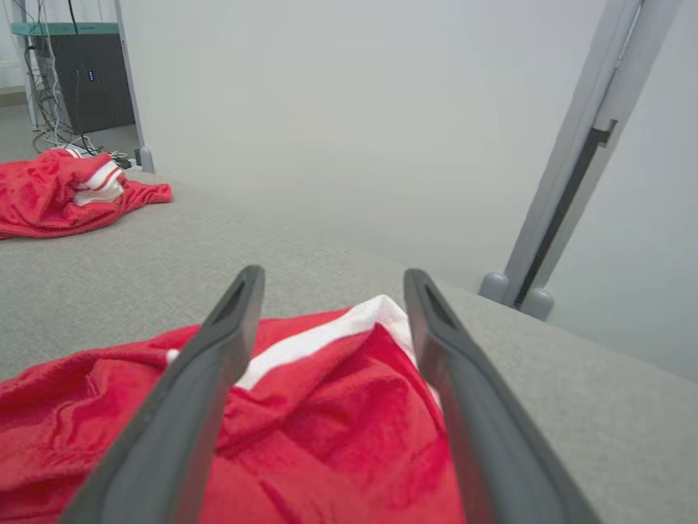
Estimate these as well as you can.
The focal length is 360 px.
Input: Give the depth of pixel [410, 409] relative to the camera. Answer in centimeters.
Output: Somewhere near 18.1 cm.
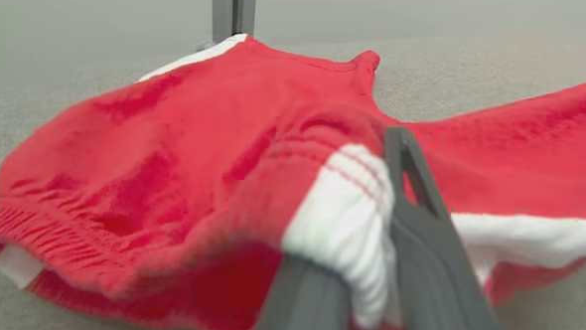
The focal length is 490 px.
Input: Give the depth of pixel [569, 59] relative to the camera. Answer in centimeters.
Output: Somewhere near 50.0 cm.
